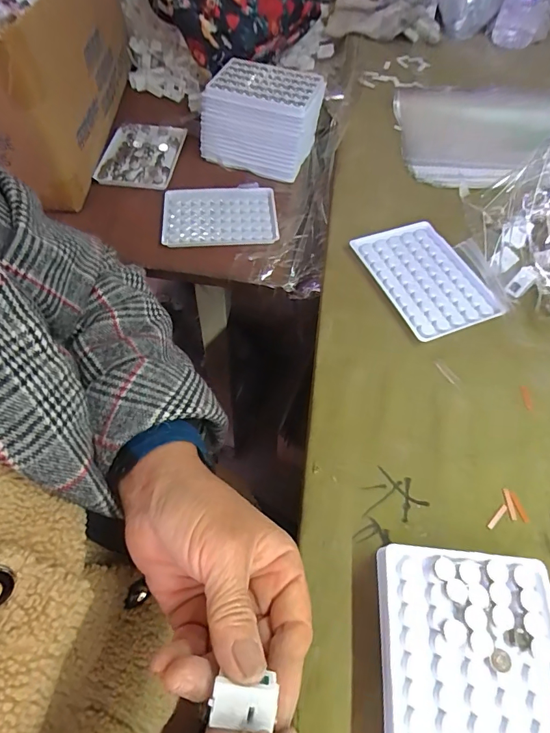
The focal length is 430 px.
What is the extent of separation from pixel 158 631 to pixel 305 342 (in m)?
0.79

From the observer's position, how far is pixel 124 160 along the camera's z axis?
1.799 feet

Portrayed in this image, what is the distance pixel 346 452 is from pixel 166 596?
5.90 inches

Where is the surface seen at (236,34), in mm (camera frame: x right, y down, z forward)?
(-52, -453, 584)

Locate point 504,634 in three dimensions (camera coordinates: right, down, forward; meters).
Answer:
(0.125, 0.145, 0.232)

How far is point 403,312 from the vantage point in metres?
0.38

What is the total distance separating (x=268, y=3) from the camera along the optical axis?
63.9cm

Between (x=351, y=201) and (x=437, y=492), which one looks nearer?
(x=437, y=492)

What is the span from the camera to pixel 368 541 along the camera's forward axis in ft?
0.92

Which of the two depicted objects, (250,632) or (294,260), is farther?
(294,260)

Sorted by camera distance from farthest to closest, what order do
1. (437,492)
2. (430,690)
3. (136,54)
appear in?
(136,54)
(437,492)
(430,690)

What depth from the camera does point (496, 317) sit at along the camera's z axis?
0.38 meters

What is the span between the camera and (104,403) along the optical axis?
10.57 inches

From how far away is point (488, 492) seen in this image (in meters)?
0.30

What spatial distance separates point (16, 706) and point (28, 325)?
171 mm

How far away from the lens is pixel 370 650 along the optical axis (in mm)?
250

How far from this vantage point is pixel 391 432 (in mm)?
321

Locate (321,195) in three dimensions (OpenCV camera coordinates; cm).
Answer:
(5.5, -19.9, 50.0)

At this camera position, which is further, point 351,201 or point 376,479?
point 351,201

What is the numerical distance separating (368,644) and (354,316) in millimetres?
241

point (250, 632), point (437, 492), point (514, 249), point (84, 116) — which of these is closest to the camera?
point (250, 632)

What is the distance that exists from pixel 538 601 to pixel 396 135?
511 millimetres

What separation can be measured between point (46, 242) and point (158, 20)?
60.9cm
